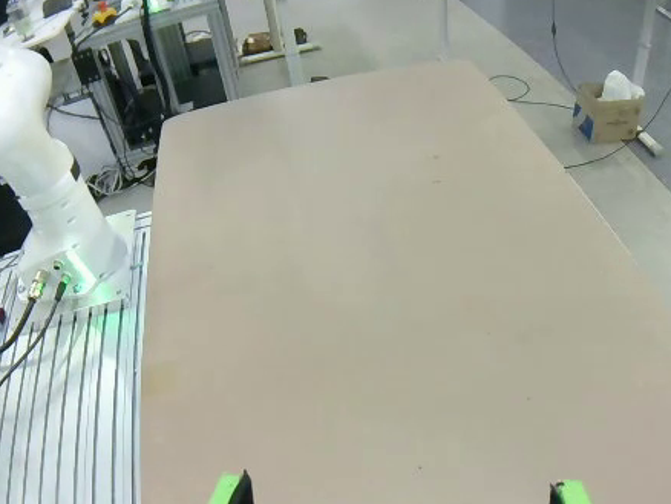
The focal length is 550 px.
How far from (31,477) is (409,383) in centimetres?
55.8

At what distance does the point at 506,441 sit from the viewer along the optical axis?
47.4 centimetres

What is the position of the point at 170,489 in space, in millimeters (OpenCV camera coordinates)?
(-163, 226, 483)

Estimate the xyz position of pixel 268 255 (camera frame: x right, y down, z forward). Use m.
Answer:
(-0.085, 0.003, 0.700)

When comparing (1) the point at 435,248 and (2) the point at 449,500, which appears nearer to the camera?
(2) the point at 449,500

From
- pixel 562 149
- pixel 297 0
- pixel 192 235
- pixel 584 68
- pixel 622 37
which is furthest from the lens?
pixel 297 0

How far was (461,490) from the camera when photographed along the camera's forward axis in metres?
0.447

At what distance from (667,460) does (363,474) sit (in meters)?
0.294

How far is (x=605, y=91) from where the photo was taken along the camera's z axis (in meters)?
2.225

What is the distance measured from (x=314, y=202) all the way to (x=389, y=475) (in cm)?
40.6

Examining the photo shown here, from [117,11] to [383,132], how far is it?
1805 millimetres

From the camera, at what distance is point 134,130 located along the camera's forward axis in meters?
2.521

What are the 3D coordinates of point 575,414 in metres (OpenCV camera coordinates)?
(0.233, 0.154, 0.482)

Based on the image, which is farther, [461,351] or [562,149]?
[562,149]

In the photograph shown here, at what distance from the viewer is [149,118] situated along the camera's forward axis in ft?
8.350

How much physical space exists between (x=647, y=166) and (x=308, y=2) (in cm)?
303.6

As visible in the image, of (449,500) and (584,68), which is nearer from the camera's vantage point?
(449,500)

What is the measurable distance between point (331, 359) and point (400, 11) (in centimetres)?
377.4

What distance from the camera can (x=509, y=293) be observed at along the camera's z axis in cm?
60.3

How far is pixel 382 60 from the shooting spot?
10.444 ft

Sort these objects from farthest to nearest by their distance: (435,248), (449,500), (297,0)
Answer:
(297,0)
(435,248)
(449,500)

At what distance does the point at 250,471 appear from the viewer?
48.8cm

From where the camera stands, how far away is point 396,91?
0.965 metres
